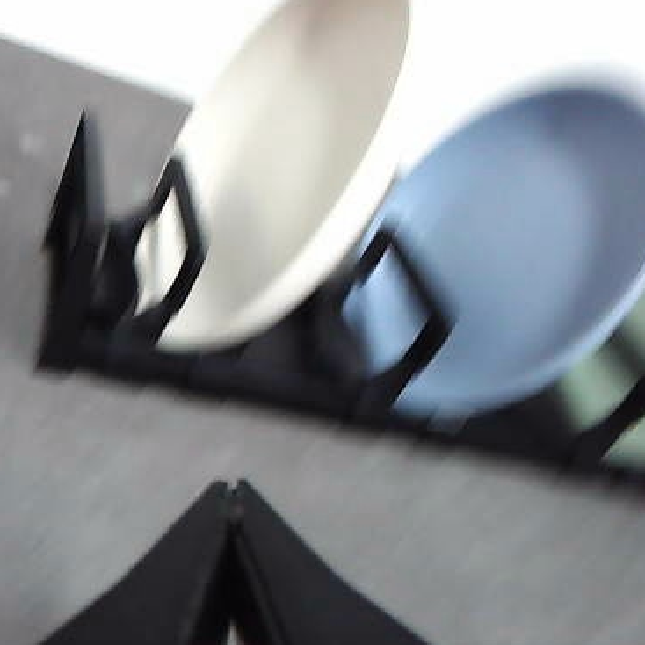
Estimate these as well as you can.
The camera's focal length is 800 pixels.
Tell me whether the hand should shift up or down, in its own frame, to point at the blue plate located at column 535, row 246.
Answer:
down
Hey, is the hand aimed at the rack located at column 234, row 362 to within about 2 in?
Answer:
no
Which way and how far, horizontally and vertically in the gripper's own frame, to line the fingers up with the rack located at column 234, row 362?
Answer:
right by 0.1 in / down by 2.9 in
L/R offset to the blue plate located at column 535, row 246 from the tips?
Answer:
right by 6.8 in
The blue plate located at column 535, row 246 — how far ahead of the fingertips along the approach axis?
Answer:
~12.9 in
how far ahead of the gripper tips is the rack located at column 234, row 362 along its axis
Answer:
~9.8 in
